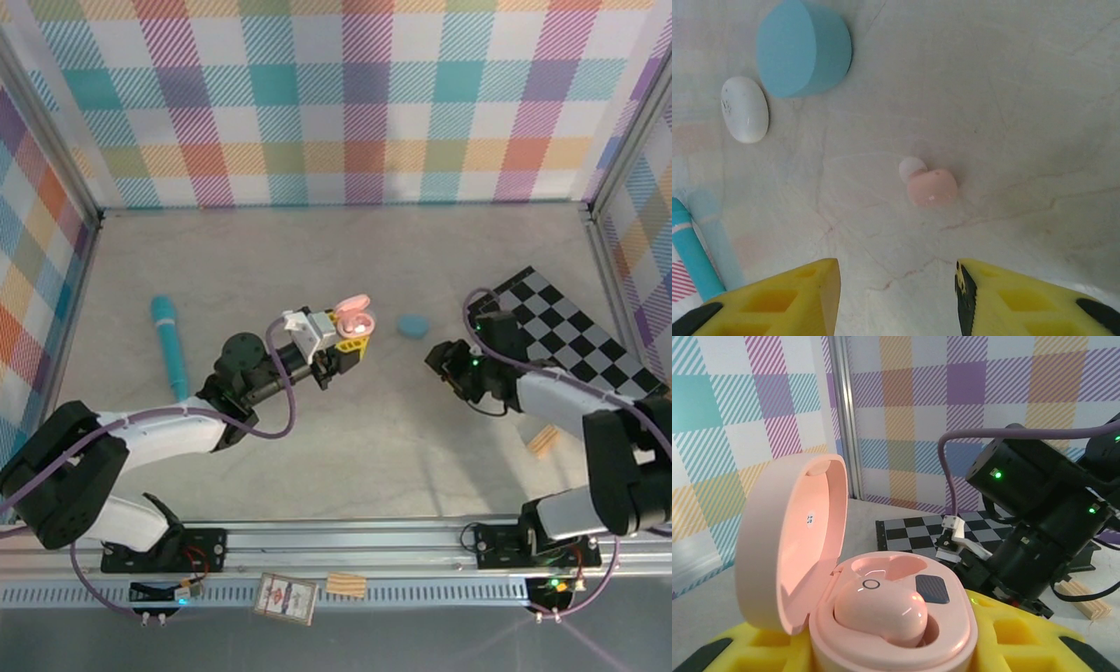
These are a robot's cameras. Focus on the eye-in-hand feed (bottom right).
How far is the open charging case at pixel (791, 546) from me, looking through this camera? 7.4 centimetres
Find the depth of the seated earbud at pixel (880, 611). 5.8 centimetres
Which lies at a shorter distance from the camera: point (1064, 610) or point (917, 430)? point (1064, 610)
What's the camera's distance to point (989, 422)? 61.7 centimetres
